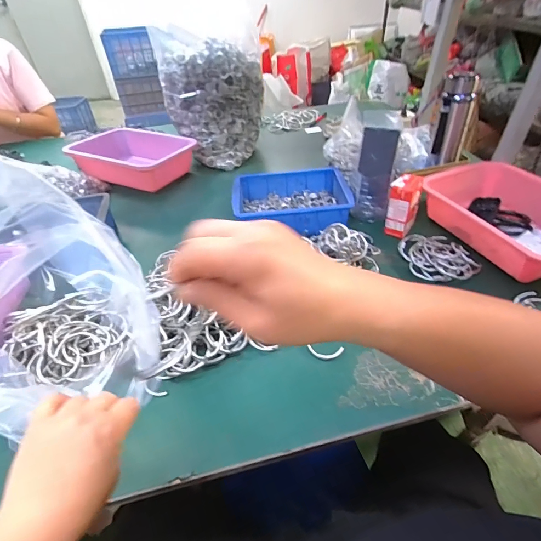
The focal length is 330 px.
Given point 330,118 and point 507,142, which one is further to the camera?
point 330,118

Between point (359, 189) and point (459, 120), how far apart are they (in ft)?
0.913

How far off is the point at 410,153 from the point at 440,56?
0.843 feet

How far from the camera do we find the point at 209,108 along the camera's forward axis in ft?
2.915

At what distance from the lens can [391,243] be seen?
706 mm

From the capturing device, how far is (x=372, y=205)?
70.9 cm

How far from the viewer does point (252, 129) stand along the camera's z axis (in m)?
0.966

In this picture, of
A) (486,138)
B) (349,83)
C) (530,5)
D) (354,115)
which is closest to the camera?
(354,115)

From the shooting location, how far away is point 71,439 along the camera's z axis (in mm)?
238

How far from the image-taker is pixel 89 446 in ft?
0.785

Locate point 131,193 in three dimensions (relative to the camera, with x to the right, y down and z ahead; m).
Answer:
(-0.362, -0.202, 0.870)

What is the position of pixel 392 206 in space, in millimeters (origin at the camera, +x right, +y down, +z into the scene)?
(233, -123, 634)

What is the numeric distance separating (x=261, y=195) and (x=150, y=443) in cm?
55.4

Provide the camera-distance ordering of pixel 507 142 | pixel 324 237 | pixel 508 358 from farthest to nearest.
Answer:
pixel 507 142, pixel 324 237, pixel 508 358

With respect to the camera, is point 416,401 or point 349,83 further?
point 349,83

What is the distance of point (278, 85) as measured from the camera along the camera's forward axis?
91.96 inches

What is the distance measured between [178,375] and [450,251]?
0.504 metres

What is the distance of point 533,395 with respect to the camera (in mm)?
228

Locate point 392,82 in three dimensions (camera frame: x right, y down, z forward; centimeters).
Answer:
(73.3, -112.6, 198.4)

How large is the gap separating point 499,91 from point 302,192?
1.528m

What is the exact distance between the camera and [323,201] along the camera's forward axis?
2.421 ft

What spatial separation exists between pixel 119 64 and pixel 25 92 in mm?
1480
